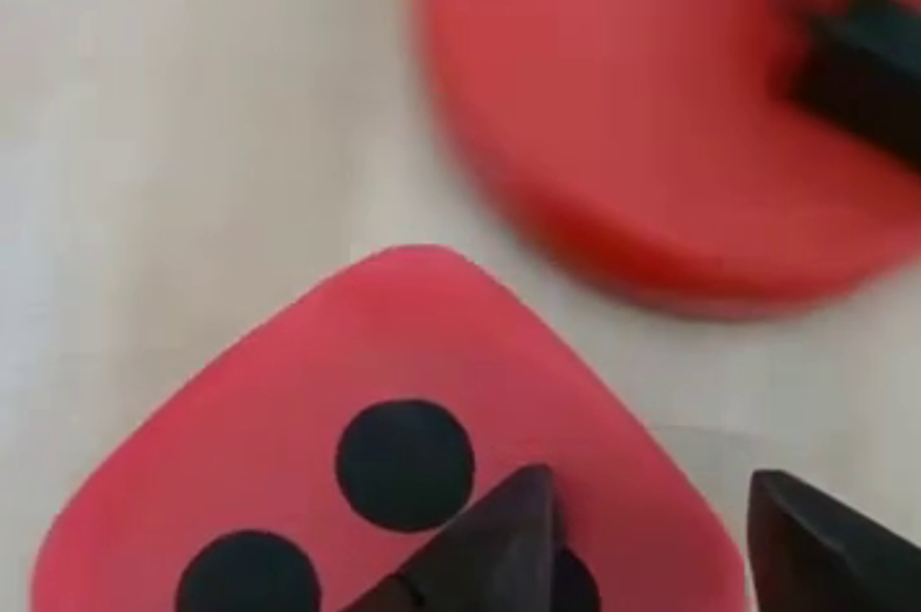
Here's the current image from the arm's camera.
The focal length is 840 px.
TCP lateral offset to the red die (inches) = 1.3 to the left
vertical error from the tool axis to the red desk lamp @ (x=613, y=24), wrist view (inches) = 2.3 up
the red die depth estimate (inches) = 4.7
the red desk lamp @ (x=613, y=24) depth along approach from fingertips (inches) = 2.0
